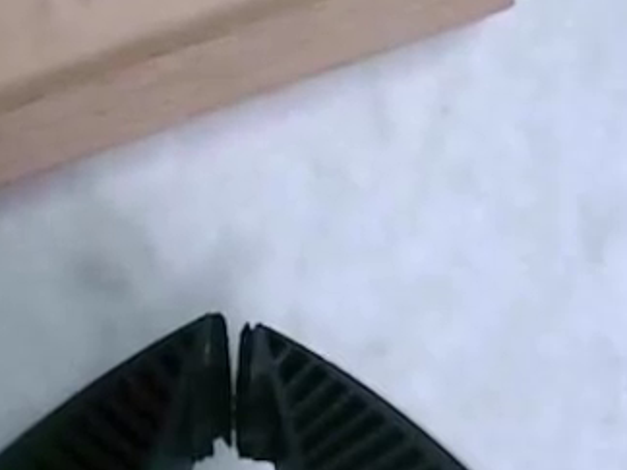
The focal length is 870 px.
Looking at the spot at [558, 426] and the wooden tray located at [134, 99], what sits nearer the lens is the wooden tray located at [134, 99].
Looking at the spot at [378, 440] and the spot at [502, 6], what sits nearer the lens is the spot at [378, 440].
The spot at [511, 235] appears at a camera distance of 0.155 m.
